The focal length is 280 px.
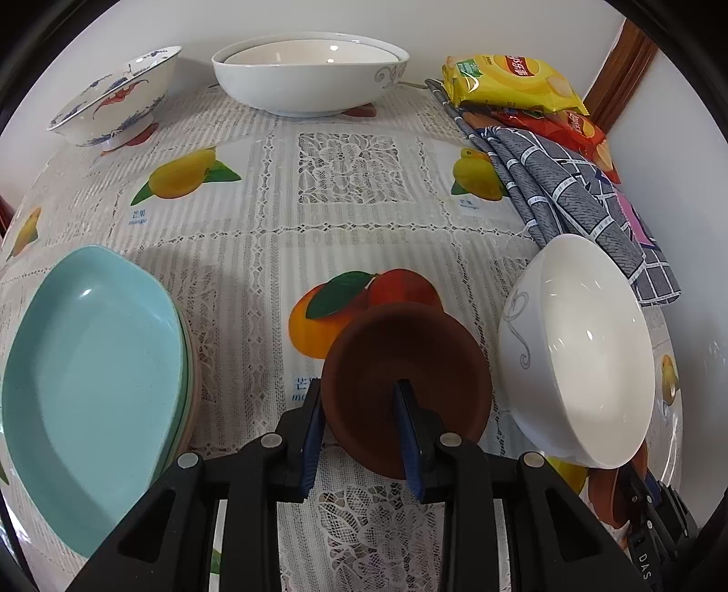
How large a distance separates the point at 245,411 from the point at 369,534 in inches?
3.26

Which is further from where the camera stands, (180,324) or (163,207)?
(163,207)

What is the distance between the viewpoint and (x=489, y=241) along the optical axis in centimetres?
17.9

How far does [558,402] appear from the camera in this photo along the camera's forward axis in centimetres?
7.7

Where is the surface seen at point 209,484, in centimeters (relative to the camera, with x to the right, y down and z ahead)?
(-4.3, 4.8, 6.1)

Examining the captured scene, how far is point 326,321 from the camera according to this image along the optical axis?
0.139m

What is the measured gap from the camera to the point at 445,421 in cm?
10.8

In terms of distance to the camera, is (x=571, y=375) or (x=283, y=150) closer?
(x=571, y=375)

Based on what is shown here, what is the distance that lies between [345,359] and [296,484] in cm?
5.2

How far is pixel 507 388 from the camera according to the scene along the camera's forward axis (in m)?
0.114

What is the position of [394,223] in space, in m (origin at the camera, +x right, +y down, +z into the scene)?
(0.022, -0.059, 0.170)

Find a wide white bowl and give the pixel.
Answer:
(310, 73)

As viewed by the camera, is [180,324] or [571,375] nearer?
[180,324]

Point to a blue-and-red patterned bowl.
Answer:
(114, 105)

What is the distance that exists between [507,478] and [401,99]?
36.0 centimetres

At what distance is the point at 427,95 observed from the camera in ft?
0.912

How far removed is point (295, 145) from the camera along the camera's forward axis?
184mm

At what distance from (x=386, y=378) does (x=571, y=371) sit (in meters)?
0.138

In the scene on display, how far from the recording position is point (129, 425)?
94 millimetres

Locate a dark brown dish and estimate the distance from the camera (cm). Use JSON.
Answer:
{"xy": [410, 364], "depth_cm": 11.8}
